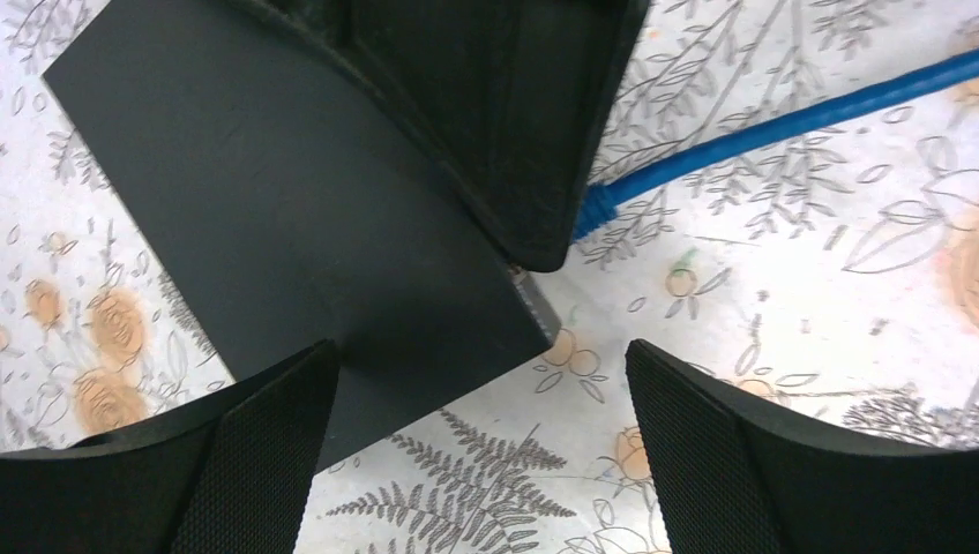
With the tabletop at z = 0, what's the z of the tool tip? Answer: About 18 millimetres
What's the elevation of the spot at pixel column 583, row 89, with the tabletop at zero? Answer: About 48 millimetres
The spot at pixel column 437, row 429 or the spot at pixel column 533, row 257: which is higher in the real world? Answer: The spot at pixel column 533, row 257
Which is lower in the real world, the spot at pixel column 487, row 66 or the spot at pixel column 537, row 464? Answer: The spot at pixel column 537, row 464
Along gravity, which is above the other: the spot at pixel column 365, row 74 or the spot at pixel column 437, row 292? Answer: The spot at pixel column 365, row 74
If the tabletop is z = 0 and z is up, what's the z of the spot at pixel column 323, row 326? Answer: About 24 millimetres
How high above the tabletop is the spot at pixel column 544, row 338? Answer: About 24 millimetres
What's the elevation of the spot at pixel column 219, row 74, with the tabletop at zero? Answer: About 24 millimetres
